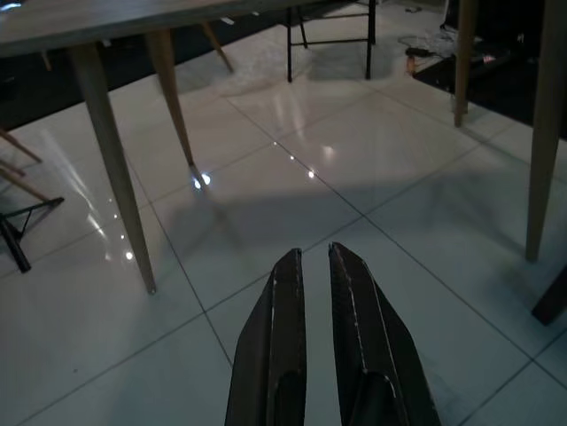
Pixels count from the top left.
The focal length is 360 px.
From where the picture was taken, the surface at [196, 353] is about 0.834 m away.
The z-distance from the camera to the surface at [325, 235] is 1.008 m.
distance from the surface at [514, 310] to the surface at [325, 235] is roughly 0.475 m
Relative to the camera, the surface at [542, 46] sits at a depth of 0.646 m.
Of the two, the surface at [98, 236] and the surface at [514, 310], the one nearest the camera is the surface at [514, 310].
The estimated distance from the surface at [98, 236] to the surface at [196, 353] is 0.556 m.
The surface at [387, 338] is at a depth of 0.071 m.
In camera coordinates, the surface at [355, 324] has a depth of 0.075 m.
